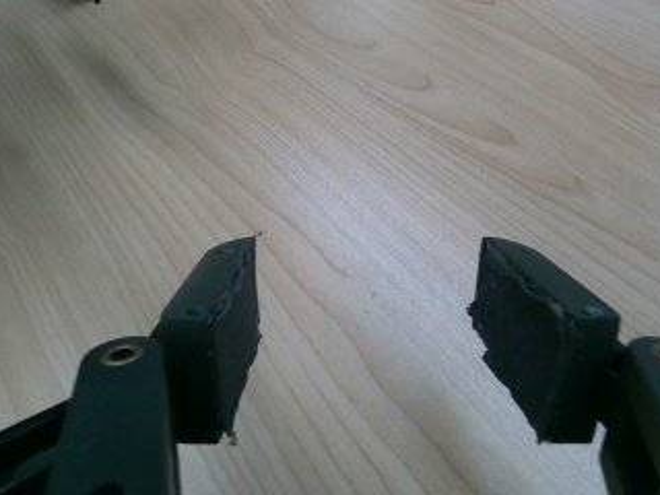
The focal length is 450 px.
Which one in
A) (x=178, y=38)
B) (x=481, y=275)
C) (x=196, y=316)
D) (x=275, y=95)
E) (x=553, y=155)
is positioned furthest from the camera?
(x=178, y=38)

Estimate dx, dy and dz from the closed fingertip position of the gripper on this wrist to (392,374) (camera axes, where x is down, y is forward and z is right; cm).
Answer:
(3.9, 4.8, 1.3)

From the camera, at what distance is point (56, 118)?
256 millimetres

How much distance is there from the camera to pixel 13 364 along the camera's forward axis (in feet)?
0.62

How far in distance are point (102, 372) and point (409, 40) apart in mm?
223

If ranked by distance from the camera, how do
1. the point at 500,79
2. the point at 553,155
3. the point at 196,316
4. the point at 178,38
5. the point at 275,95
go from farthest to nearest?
the point at 178,38 → the point at 275,95 → the point at 500,79 → the point at 553,155 → the point at 196,316

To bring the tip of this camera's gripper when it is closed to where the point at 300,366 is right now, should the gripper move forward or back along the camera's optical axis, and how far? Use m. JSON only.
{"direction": "forward", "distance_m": 0.055}

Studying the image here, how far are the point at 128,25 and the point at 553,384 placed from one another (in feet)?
1.03

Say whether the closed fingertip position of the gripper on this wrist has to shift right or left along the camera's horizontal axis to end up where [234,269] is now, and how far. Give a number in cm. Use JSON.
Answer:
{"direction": "left", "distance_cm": 2.7}

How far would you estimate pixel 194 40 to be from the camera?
10.43 inches

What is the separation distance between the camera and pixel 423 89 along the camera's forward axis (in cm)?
21.6

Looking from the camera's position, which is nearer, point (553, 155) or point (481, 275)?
point (481, 275)

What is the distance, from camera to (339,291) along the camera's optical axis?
17.8 cm

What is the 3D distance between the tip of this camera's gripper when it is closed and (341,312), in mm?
64

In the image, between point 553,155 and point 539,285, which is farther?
point 553,155

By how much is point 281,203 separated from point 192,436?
137 mm

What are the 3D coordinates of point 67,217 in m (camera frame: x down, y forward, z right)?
(-0.015, 0.221, -0.130)

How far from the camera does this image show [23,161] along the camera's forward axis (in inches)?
9.66

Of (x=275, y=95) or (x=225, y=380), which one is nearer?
(x=225, y=380)

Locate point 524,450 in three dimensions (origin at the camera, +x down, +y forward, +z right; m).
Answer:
(0.065, 0.142, 0.062)

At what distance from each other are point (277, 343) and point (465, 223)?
0.290ft

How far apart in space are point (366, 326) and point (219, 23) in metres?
0.21

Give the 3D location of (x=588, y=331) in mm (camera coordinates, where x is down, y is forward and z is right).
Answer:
(13, 68, 39)

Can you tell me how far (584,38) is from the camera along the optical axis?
8.34 inches

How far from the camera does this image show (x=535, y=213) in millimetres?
177

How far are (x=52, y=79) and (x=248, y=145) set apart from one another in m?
0.15

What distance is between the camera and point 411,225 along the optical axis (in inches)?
7.27
